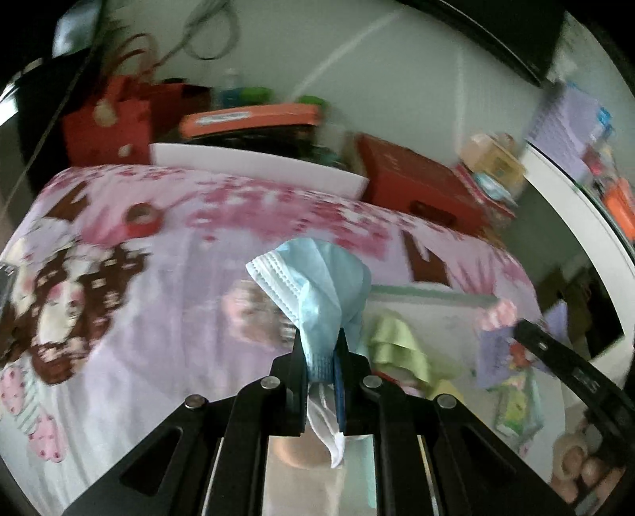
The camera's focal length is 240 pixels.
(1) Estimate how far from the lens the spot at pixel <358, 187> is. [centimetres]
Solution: 41.6 centimetres.
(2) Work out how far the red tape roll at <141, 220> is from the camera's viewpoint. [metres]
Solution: 0.251 metres.
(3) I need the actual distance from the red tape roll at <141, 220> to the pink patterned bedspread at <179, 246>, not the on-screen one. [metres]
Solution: 0.075 metres.
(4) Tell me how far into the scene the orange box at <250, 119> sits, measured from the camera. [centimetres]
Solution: 32.1 centimetres.
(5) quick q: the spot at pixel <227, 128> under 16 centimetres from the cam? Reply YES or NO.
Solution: NO.
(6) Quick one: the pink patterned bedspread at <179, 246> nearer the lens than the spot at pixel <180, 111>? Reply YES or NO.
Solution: YES.
